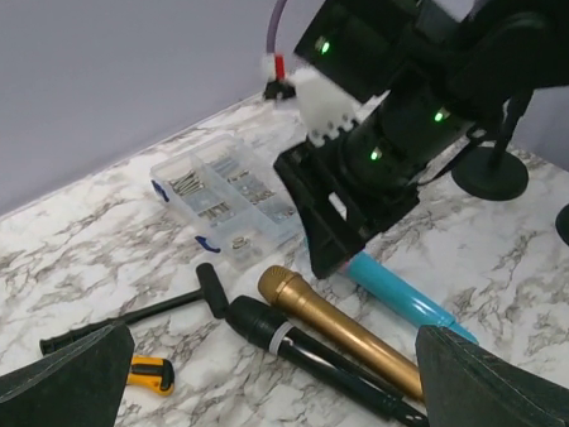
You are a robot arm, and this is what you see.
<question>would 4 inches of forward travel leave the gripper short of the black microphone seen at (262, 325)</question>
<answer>Yep</answer>
